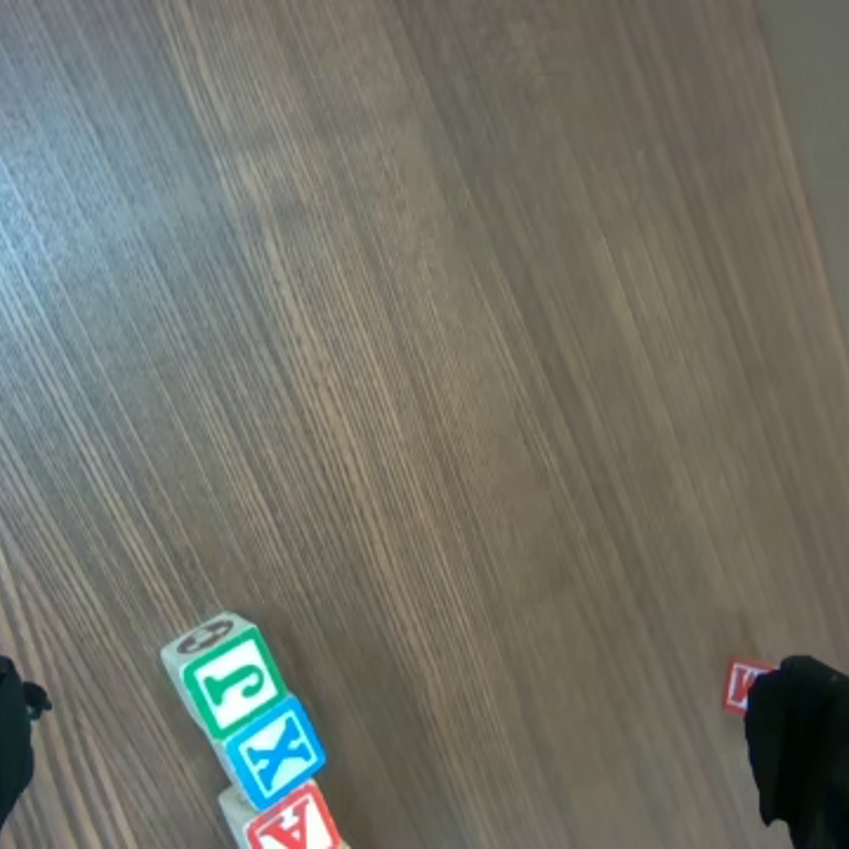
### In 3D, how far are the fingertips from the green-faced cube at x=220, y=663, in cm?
Something like 17.9 cm.

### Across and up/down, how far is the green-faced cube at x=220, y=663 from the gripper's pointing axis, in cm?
Move the gripper 6.1 cm left and 11.3 cm down.

